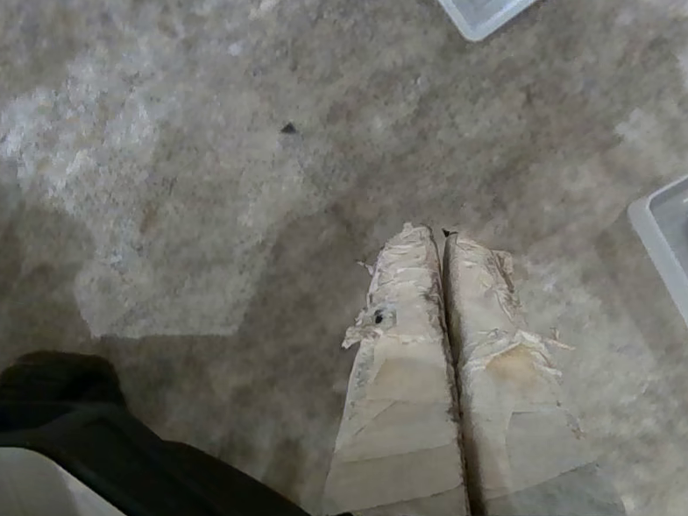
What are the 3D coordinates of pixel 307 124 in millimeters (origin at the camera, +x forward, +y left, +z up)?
(527, 33, 122)

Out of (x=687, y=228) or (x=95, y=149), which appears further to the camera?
(x=95, y=149)

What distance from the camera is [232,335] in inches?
21.64

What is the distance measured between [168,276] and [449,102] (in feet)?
1.020

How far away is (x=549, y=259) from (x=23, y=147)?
51.4 cm

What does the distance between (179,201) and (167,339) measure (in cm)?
13.4

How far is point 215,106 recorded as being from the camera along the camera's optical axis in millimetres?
542

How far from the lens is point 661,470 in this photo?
483mm

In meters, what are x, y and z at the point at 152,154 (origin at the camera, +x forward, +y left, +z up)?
(0.555, 0.180, 0.097)

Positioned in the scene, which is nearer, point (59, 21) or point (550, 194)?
point (550, 194)

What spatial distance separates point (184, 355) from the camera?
56.0 centimetres

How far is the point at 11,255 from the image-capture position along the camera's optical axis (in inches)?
23.05

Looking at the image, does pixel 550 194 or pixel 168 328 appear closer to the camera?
pixel 550 194

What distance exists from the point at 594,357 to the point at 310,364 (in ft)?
0.863

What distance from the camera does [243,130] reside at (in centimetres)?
53.8

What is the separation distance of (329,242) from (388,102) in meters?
0.138

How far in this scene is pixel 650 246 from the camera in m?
0.477

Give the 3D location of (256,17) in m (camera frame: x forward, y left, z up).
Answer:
(0.531, 0.079, 0.220)

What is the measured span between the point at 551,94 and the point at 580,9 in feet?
0.254

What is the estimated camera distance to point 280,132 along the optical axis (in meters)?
0.532

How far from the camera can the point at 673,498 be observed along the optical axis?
18.99 inches
